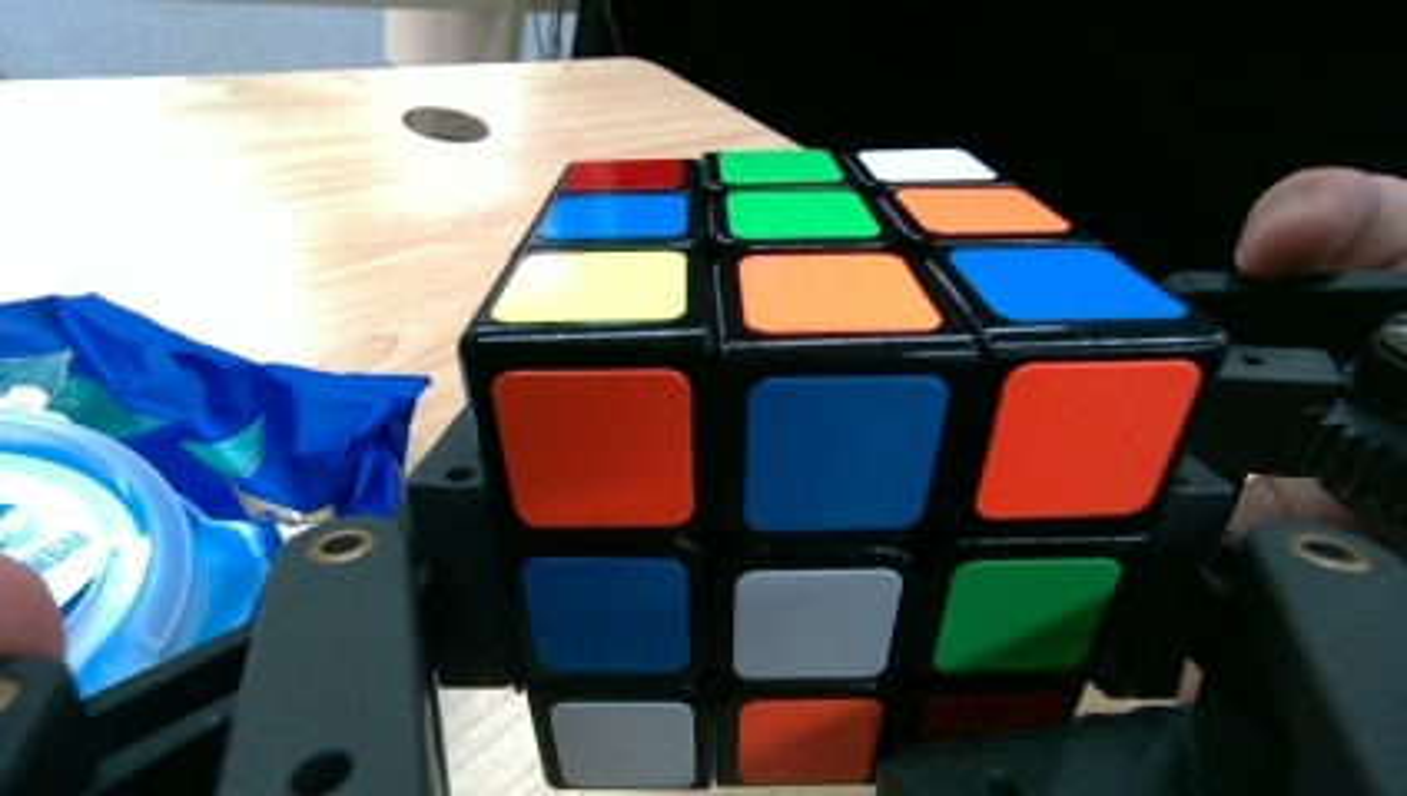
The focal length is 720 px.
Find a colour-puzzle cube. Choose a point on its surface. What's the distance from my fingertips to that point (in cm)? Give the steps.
Where the fingertips would meet: pixel (767, 439), depth: about 11.2 cm
Colour-puzzle cube: pixel (837, 383), depth: about 5.9 cm
Forward = object depth - fingertip depth = 5.9 - 11.2 = -5.3 cm
Right of the fingertips: about 0.1 cm
Down from the fingertips: about -0.8 cm
Distance = sqrt(forward^2 + right^2 + down^2) = sqrt((-5.3)^2 + 0.1^2 + (-0.8)^2) = 5.4 cm
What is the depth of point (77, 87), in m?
0.35
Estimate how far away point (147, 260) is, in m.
0.27
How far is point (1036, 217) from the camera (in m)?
0.08
